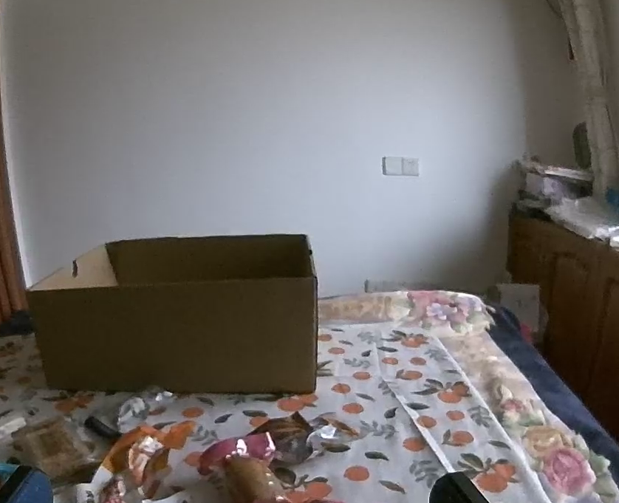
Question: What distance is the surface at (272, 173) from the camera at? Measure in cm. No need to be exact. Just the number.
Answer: 215

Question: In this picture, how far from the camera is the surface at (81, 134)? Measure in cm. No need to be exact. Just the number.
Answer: 204

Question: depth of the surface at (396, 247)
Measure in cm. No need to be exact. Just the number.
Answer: 225

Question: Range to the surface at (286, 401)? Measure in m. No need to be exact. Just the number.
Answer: 0.44

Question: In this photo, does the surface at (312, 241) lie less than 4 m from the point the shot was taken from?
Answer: Yes

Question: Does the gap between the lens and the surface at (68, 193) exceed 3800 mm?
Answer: No

